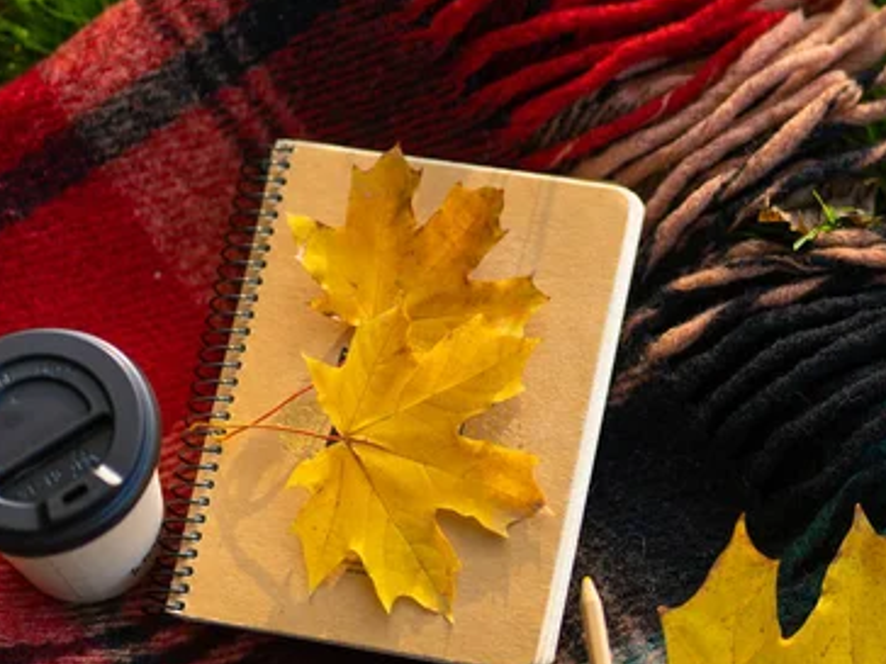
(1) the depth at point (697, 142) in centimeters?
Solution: 109.5 cm.
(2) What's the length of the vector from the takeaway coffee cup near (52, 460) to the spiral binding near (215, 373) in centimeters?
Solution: 12.4 cm.
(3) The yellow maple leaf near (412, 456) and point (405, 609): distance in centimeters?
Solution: 6.3 cm.
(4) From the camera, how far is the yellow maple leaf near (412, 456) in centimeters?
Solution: 102.4 cm.
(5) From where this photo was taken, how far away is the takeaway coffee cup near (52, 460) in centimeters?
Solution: 98.1 cm.
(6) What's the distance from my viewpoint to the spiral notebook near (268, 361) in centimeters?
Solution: 106.7 cm.
